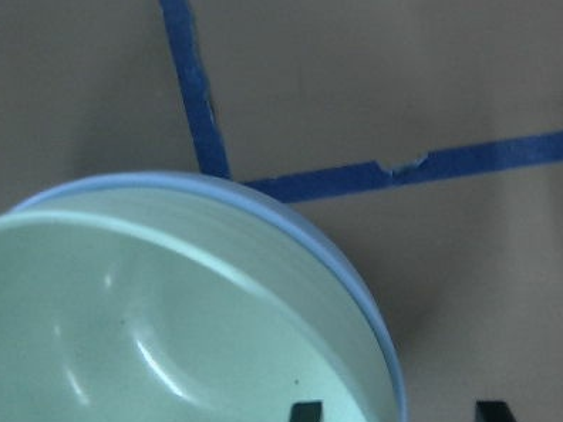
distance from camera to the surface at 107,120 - 22.6 cm
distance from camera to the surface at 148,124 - 22.4 cm
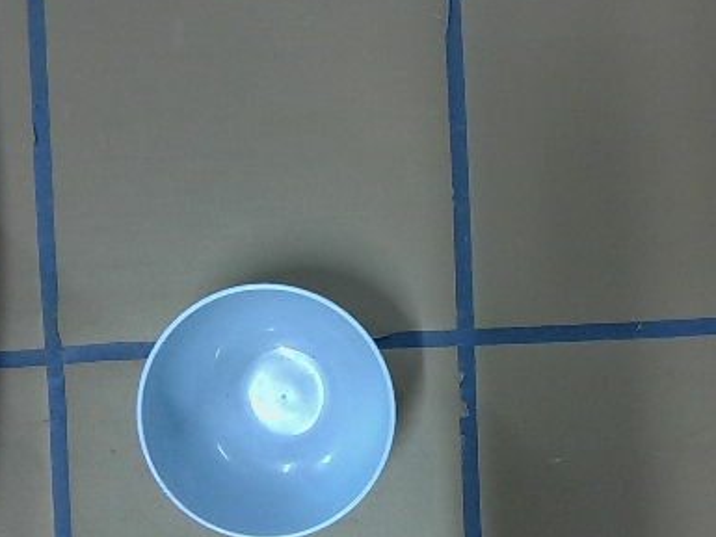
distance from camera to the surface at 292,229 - 51.5 cm
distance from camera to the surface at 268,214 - 51.6 cm
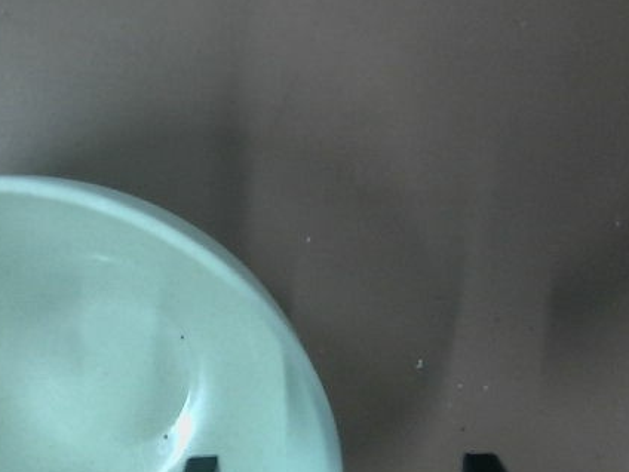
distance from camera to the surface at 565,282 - 19.3 cm
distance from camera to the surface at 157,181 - 18.4 cm
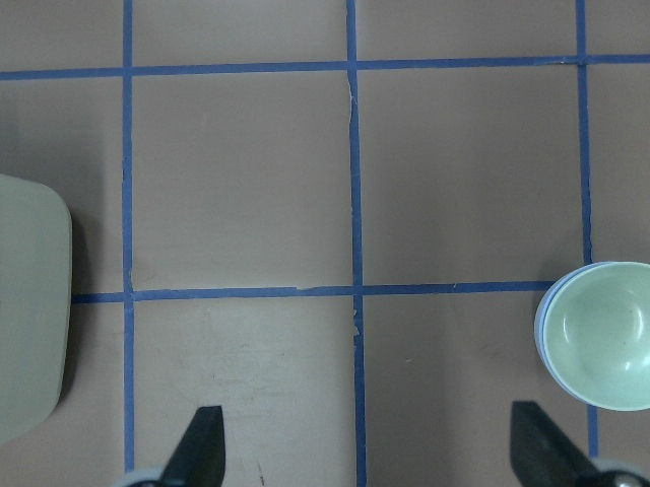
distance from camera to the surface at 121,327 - 50.0 cm
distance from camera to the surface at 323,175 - 50.4 cm
